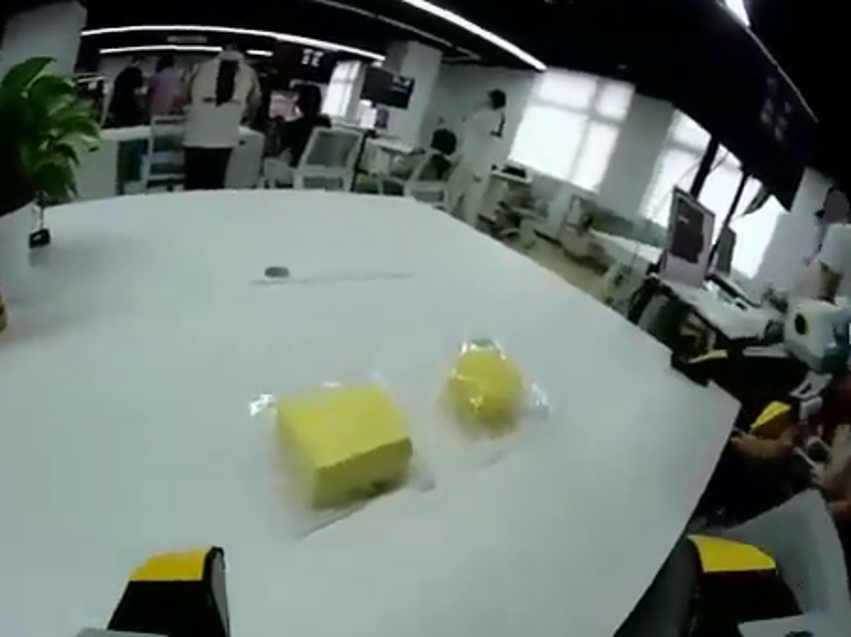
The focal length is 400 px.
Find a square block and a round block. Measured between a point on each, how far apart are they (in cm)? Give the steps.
Square block: pixel (344, 442), depth ≈ 26.9 cm
Round block: pixel (483, 384), depth ≈ 39.0 cm
Difference across the image ≈ 11.2 cm
Depth difference = 39.0 − 26.9 = 12.1 cm
Total distance = √(difference across the image² + depth difference²) = √(11.2² + 12.1²) = 16.5 cm
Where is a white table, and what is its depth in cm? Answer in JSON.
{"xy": [126, 384], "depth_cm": 27.8}
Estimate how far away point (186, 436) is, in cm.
26.6
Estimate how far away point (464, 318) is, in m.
0.589
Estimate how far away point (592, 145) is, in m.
4.442
